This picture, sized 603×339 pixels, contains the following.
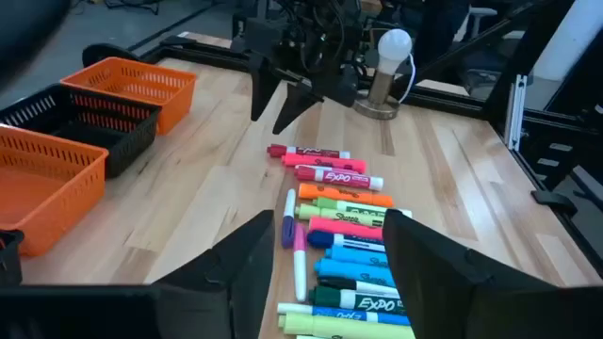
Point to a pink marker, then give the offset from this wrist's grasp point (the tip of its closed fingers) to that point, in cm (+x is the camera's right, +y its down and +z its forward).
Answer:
[336,176], offset (3.4, -1.3, 29.7)

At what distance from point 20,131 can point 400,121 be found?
0.569 m

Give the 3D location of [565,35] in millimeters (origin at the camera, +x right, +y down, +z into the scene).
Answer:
(2427, -1268, 2796)

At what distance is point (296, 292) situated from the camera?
28.4 cm

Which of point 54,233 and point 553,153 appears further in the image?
point 553,153

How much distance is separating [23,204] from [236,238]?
35.8 centimetres

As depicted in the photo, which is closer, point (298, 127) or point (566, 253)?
point (566, 253)

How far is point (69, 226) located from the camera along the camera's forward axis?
0.298 metres

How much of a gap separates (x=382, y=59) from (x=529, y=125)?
0.378 m

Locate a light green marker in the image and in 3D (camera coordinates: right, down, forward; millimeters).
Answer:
(353,216), at (58, 51, 356)

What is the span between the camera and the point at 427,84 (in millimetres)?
754

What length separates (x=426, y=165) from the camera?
1.622ft

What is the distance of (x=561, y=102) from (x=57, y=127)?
3.283m

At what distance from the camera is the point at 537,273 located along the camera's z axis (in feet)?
1.156

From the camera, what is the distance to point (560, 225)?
16.80 inches

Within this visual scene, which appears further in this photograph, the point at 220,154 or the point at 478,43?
the point at 478,43

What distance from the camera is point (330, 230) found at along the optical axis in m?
0.337

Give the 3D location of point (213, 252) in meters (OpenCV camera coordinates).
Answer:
(-0.021, 0.019, 0.072)

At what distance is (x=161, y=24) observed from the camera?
335.8cm
